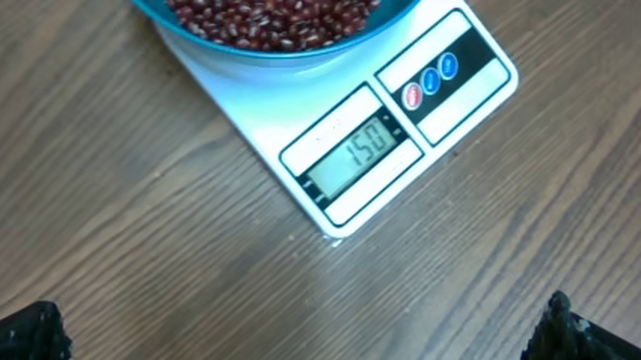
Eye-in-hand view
i need the depth for the display seen at 370,146
Options: 28.2 cm | 59.5 cm
Answer: 28.2 cm
Along the viewing direction, how far away is the spot at pixel 282,196?
Options: 20.0 cm | 13.6 cm | 29.3 cm | 9.3 cm
Answer: 29.3 cm
Estimate the distance that separates the spot at pixel 582,56 and the spot at pixel 144,53.
Options: 58.4 cm | 27.9 cm
Answer: 27.9 cm
